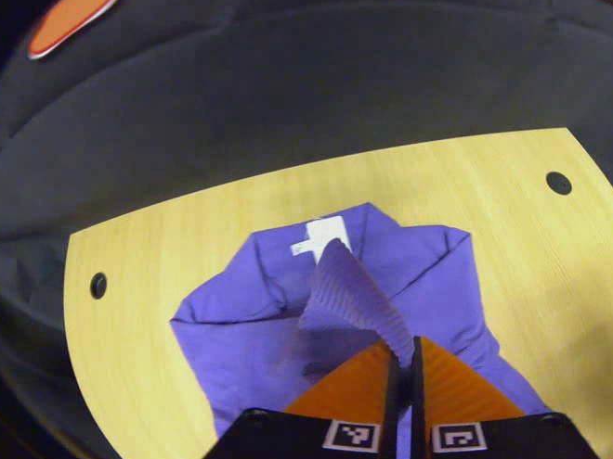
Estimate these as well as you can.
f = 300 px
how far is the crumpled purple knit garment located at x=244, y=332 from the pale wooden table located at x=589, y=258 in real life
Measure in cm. about 53.2cm
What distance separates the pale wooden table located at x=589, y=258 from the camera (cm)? about 30.0cm
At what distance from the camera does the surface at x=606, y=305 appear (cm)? about 26.0cm
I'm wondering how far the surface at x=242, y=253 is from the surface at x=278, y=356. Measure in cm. about 16.9cm
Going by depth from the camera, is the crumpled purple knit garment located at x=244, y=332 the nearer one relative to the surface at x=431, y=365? no
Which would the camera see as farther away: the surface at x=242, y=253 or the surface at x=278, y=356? the surface at x=242, y=253
